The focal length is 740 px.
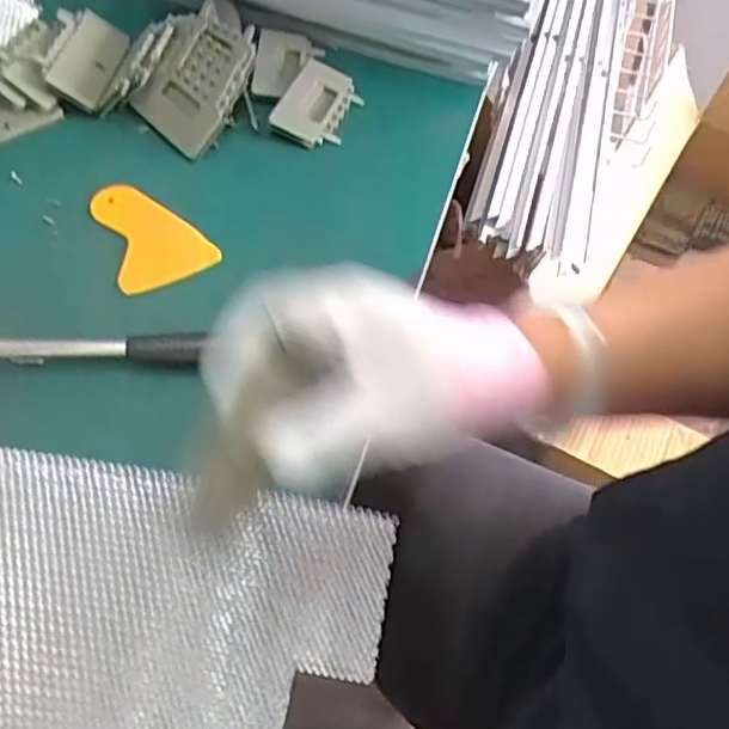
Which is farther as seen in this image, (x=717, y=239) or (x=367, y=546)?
(x=717, y=239)

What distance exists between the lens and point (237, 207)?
0.60 metres

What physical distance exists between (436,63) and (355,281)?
0.38 m

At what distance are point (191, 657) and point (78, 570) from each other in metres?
0.08

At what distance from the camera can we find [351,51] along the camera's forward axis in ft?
2.14

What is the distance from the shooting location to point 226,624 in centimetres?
39.4

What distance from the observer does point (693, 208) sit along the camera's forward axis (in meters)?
1.22

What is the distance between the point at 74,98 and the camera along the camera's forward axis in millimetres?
574

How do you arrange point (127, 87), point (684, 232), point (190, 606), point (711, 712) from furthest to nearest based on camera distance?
1. point (684, 232)
2. point (127, 87)
3. point (190, 606)
4. point (711, 712)

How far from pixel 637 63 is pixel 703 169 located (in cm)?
24.6

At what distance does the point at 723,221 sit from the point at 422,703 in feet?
3.35

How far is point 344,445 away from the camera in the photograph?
12.66 inches

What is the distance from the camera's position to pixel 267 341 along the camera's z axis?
308 millimetres

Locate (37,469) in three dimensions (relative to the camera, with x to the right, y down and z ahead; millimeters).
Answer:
(-186, 60, 424)

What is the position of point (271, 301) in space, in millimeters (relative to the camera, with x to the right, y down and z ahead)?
(-39, -27, 317)

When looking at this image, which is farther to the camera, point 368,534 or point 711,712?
point 368,534

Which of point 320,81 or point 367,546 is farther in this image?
point 320,81

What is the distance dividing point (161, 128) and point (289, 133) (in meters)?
0.10

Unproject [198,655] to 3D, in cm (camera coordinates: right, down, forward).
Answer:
(-8.6, 15.0, 38.5)

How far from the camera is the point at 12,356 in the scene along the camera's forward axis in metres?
0.46

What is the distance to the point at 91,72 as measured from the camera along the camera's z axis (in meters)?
0.59

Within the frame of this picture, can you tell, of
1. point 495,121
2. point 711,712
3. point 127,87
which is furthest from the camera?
point 495,121

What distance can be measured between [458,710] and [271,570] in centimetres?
25.0
